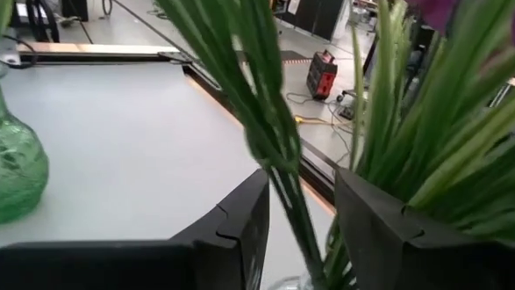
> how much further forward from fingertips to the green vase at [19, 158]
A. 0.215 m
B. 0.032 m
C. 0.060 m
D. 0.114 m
D
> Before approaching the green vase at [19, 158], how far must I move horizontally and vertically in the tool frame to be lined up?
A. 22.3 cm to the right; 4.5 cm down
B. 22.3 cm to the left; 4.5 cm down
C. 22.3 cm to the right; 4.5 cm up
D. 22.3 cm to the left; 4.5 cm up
B
